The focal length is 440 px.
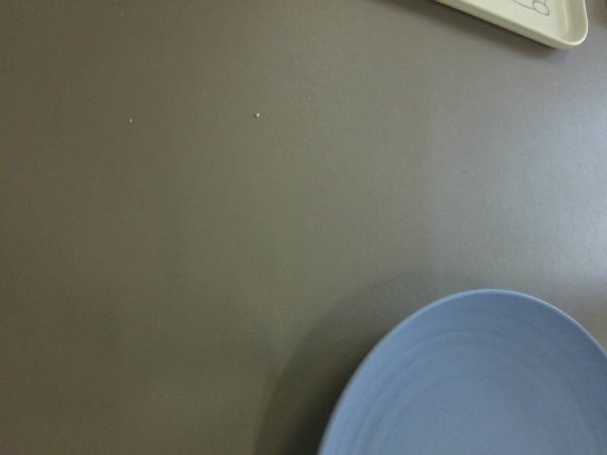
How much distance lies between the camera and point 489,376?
0.845 feet

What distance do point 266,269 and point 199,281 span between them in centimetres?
3.4

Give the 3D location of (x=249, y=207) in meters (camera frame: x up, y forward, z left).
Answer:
(0.012, 0.233, 0.028)

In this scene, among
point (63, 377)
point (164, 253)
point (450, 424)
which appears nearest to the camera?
point (63, 377)

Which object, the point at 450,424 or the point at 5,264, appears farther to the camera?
the point at 450,424

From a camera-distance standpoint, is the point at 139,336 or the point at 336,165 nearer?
the point at 139,336

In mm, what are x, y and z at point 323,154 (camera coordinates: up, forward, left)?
(44, 257, -12)

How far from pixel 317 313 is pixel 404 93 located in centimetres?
15.7

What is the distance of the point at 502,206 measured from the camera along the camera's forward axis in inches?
11.78

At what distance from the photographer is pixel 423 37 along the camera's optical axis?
30.8 cm

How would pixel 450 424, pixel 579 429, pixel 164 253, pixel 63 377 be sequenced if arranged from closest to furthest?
pixel 63 377 → pixel 164 253 → pixel 450 424 → pixel 579 429

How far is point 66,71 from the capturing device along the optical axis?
0.214 metres

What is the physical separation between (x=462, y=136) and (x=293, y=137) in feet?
0.406

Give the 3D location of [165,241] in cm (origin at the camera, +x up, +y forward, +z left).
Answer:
(-0.5, 21.3, 6.7)

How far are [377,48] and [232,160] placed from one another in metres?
0.131

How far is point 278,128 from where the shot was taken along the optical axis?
0.249m

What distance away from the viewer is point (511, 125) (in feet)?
1.050

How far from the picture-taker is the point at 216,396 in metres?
0.205

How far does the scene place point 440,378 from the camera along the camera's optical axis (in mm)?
244

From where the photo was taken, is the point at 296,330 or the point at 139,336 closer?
the point at 139,336

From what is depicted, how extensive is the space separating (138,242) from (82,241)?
2.4 centimetres

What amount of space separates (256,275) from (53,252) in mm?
92

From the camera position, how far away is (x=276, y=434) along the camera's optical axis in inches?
8.30
